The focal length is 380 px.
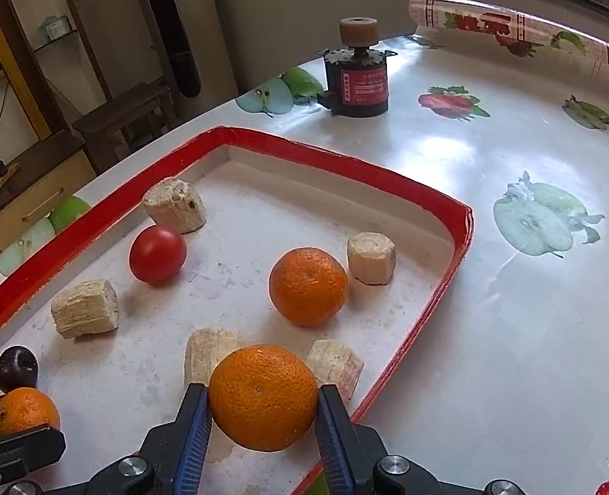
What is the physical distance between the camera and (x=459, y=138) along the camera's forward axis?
0.300 meters

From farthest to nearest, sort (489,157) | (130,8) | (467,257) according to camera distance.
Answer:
(130,8) → (489,157) → (467,257)

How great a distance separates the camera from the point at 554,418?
13.6 cm

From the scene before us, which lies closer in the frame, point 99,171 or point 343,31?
point 343,31

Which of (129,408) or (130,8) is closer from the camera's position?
(129,408)

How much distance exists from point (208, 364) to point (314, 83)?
324 millimetres

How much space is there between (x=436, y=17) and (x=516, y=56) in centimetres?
12.9

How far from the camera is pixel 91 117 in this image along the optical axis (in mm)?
1339

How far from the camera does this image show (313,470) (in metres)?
0.111

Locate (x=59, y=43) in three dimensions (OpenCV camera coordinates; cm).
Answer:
(-115.5, -107.6, 139.1)

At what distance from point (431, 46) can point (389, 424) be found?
52.5 centimetres

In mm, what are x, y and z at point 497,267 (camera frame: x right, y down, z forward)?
(114, 8, 201)

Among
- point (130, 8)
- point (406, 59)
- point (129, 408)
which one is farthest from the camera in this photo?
point (130, 8)

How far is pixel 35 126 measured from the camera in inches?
60.52

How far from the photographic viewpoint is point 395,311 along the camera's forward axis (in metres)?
0.184

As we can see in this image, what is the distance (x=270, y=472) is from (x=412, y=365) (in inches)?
3.16

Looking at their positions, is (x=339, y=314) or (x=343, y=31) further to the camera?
(x=343, y=31)

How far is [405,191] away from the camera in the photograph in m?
0.218

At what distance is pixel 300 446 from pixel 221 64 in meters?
2.018

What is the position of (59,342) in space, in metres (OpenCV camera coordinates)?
(-0.143, 0.053, 0.183)

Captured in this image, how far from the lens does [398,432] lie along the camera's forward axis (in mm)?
144

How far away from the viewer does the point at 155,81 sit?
1859 millimetres
